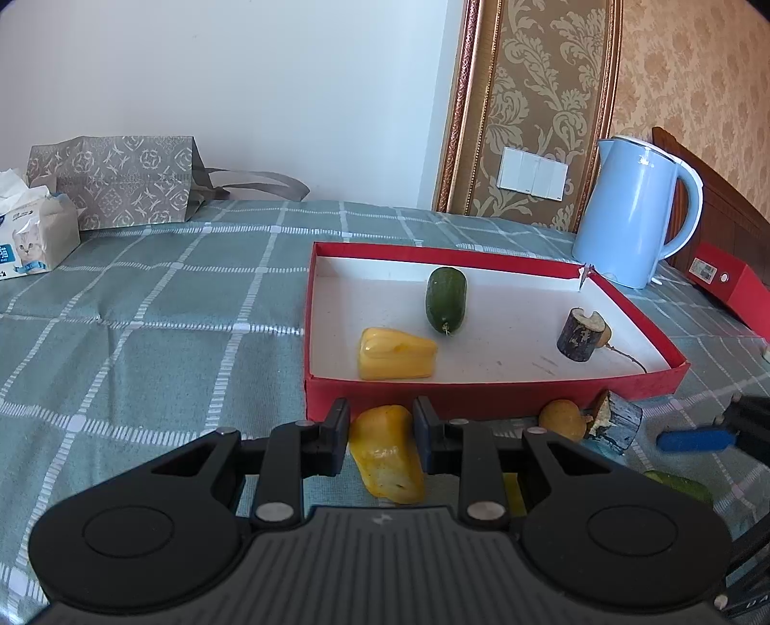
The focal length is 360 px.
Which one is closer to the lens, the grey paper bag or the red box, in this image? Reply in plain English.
Weighing the grey paper bag against the red box for camera distance, the nearer is the red box.
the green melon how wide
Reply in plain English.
The green melon is approximately 0.033 meters in width.
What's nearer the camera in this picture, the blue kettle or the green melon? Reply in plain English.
In the comparison between the blue kettle and the green melon, the closer to the camera is the green melon.
